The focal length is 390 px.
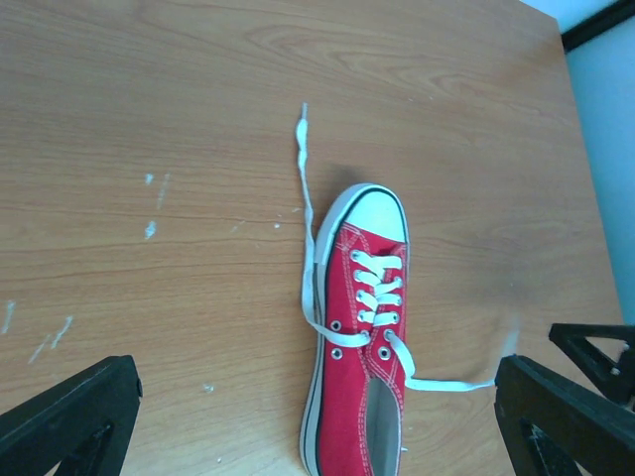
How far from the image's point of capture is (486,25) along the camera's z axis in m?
0.56

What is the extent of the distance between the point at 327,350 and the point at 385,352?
0.04 m

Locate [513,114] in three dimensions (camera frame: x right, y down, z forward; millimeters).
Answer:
(287, -180, 553)

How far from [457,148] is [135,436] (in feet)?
1.45

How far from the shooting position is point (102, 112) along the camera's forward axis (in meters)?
0.28

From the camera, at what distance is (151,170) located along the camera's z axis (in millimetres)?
288

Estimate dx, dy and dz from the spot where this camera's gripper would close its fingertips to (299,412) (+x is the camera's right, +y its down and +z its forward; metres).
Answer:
(-0.012, 0.104, 0.216)

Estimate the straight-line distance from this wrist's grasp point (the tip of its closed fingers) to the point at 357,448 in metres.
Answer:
0.21

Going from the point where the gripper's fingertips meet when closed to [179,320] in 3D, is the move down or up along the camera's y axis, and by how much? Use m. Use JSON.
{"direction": "down", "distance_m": 0.024}

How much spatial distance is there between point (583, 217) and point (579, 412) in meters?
0.66

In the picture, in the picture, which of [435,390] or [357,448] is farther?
[435,390]

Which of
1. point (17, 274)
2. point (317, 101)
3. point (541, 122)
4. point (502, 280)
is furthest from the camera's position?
point (541, 122)

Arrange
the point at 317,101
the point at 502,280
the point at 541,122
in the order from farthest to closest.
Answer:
the point at 541,122 > the point at 502,280 > the point at 317,101

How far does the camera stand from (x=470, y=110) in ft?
1.65

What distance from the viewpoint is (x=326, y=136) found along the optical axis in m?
0.38

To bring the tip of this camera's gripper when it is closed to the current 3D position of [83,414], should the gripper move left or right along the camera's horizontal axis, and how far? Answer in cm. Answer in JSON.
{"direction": "left", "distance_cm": 4.5}

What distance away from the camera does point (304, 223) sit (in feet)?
1.13

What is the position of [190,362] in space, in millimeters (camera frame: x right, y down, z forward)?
(-88, 88, 277)

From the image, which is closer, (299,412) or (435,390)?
(299,412)

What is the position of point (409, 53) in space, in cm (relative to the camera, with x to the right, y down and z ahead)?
(11.4, -22.4, 46.1)

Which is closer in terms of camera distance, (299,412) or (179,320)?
(179,320)

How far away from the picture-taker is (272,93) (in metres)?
0.35

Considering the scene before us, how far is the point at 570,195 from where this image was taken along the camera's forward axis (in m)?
0.59

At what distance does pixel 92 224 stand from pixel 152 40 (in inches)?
6.17

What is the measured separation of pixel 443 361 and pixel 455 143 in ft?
0.85

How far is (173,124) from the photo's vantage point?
30.2 cm

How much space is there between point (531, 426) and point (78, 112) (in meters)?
0.31
